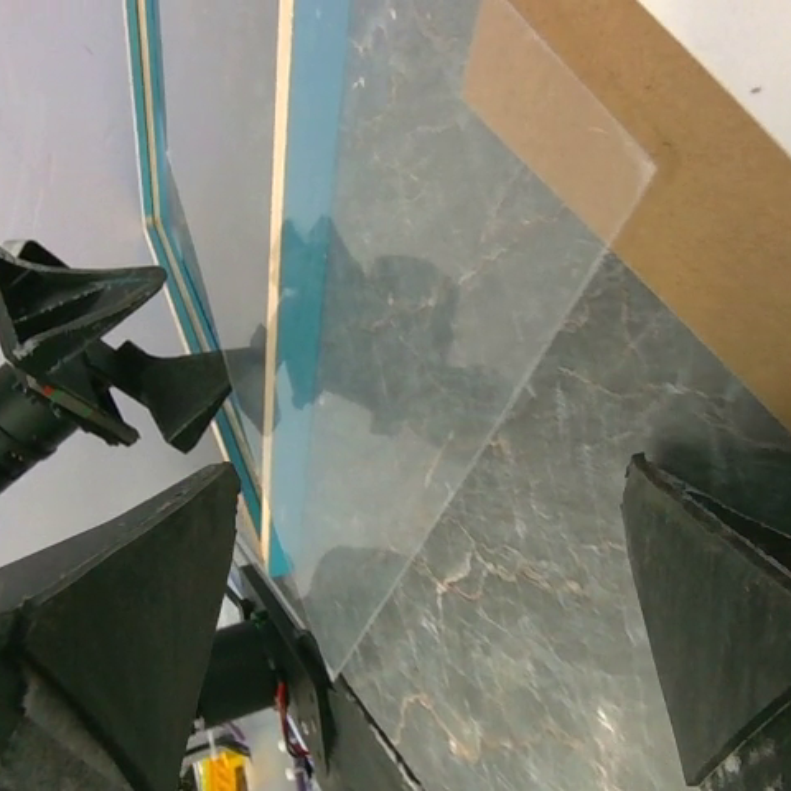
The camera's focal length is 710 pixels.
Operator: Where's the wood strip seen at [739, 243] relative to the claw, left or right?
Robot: Right.
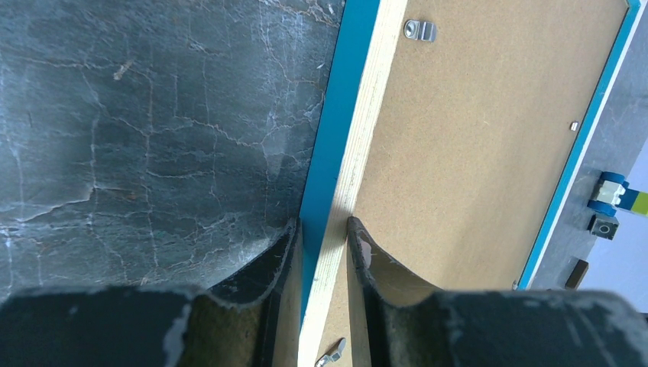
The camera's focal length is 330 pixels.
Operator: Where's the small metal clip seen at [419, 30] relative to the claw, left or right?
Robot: Right.
